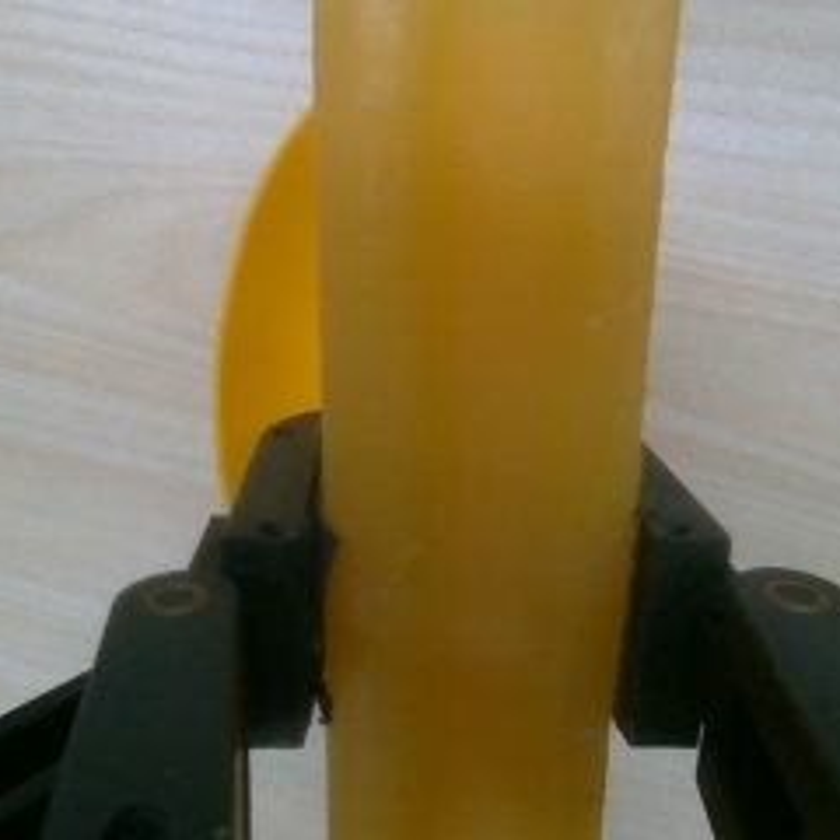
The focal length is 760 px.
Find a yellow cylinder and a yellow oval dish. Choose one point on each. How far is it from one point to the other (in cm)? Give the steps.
Yellow cylinder: at (491, 99), depth ~ 6.3 cm
Yellow oval dish: at (267, 390), depth ~ 16.7 cm
Difference in the image plane ~ 3.9 cm
Depth difference = 16.7 - 6.3 = 10.4 cm
Total distance = sqrt(difference in the image plane**2 + depth difference**2) = sqrt(3.9**2 + 10.4**2) = 11.1 cm
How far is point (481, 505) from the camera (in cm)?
7.2
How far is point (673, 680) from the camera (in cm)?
7.8
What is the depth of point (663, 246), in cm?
19.1
